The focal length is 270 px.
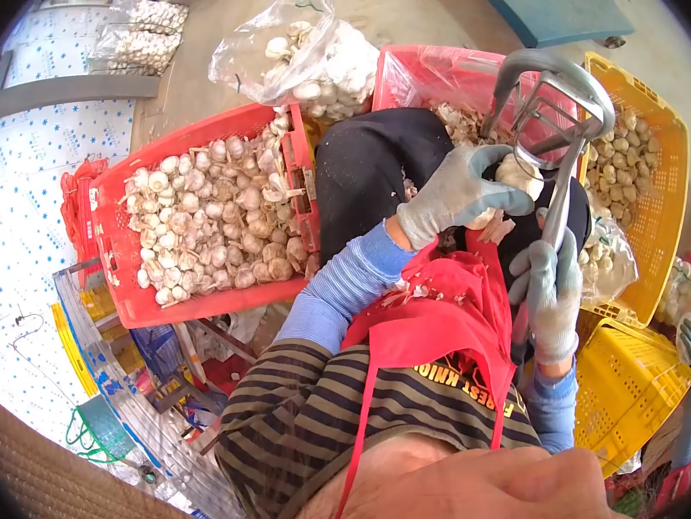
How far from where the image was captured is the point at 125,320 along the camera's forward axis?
53.7 centimetres

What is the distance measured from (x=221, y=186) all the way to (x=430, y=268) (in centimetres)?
55.6

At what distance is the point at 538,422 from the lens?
23.4 cm

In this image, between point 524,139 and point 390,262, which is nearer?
point 390,262

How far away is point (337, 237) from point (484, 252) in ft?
0.898

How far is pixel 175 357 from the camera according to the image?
916 millimetres

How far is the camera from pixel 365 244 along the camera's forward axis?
32.0 centimetres

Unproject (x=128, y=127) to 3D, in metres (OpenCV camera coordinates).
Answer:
(-1.744, -1.062, 1.386)

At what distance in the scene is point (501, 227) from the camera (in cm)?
26.7

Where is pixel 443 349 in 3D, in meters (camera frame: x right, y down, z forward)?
(0.089, 0.082, 0.222)

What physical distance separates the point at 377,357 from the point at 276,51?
0.600m

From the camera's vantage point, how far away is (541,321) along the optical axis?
0.666ft

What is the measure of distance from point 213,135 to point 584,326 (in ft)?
3.547

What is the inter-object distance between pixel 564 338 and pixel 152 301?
2.978 ft

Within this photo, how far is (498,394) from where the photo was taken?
20.6 centimetres

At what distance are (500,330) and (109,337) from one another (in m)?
2.004

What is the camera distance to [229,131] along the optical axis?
55.4cm

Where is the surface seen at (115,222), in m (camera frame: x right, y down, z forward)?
(-0.665, -0.109, 0.546)

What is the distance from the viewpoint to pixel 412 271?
1.467ft
